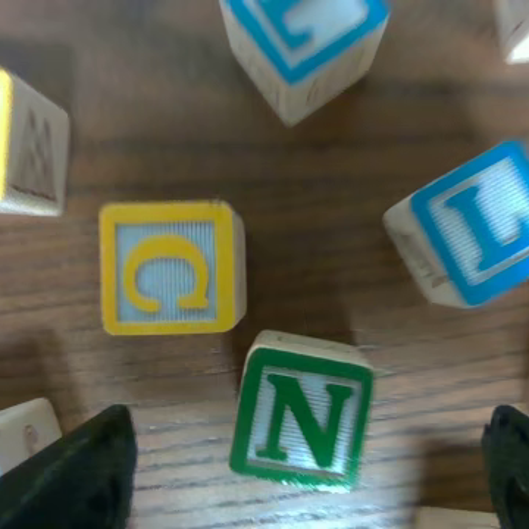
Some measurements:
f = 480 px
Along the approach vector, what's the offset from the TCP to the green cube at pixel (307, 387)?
1.4 cm.
